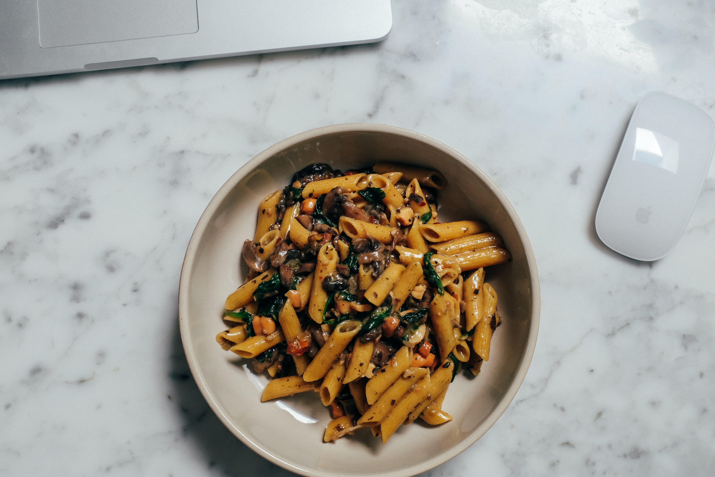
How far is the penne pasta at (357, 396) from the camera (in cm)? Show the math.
Edges: (351, 381), (364, 412)
Real span ≈ 2.1 cm
Span in pixels = √((364 − 351)² + (412 − 381)²) = 34 px
Focal length ≈ 910 px
Distance = focal length × real span / span in pixels = 910 × 2.1 / 34 = 56.2 cm
